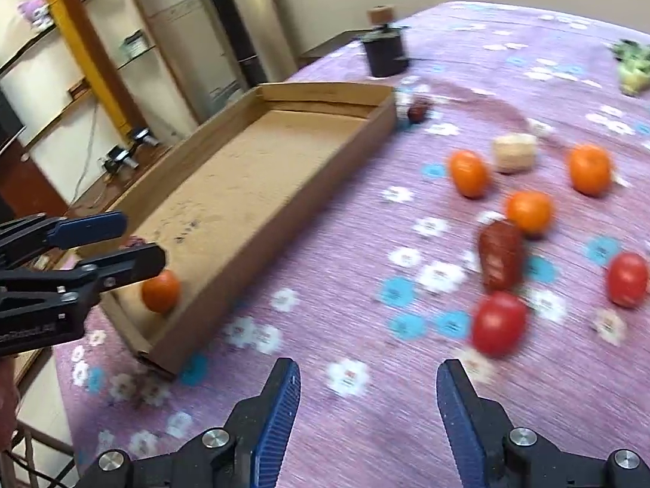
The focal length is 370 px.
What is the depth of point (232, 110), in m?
0.39
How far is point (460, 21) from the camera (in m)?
0.53
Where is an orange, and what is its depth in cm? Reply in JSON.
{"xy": [589, 162], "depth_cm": 21.0}
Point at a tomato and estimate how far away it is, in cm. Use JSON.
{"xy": [500, 319], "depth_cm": 16.5}
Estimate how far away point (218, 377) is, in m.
0.21
